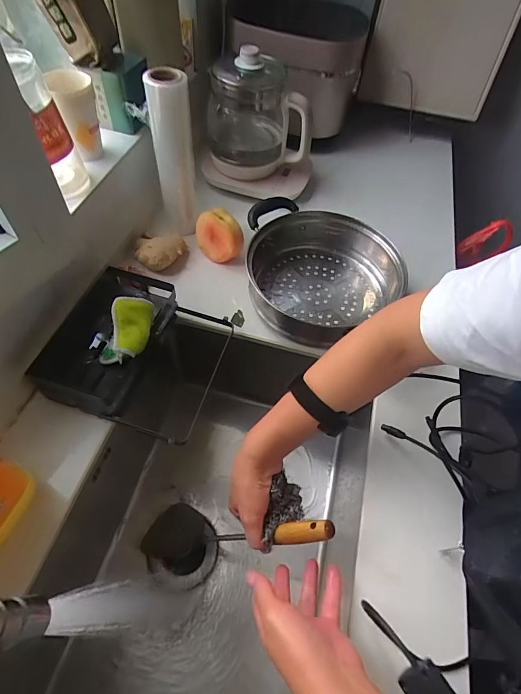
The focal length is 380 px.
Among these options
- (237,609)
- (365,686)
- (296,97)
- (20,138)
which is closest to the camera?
(365,686)

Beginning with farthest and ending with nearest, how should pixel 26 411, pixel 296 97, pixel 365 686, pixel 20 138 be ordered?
pixel 296 97, pixel 26 411, pixel 20 138, pixel 365 686

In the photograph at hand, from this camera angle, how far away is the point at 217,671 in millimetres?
544

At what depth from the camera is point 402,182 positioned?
1170 millimetres

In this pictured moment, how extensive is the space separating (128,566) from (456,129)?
1240 mm

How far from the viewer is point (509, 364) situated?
0.272m

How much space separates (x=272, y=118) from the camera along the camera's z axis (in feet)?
2.529

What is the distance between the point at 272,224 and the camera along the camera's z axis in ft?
2.145

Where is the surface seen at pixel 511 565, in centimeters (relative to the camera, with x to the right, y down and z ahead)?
(23.7, 20.7, 36.0)

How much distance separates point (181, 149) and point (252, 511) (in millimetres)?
539

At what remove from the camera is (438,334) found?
30.9cm

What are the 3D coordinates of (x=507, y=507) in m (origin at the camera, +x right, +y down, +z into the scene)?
(0.252, 0.164, 0.389)

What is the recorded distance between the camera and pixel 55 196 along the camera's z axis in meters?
0.413

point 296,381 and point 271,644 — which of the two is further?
point 296,381

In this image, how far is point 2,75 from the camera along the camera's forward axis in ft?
1.039

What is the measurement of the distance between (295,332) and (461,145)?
0.878m

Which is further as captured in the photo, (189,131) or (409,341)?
(189,131)

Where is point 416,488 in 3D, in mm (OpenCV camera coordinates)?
(202, 184, 493)

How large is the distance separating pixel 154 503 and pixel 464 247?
2.564ft

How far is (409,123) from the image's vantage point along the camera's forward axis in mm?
997

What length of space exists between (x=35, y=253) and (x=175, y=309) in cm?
19.6

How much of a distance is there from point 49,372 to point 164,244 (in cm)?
27.7

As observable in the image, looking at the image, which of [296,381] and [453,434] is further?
[453,434]
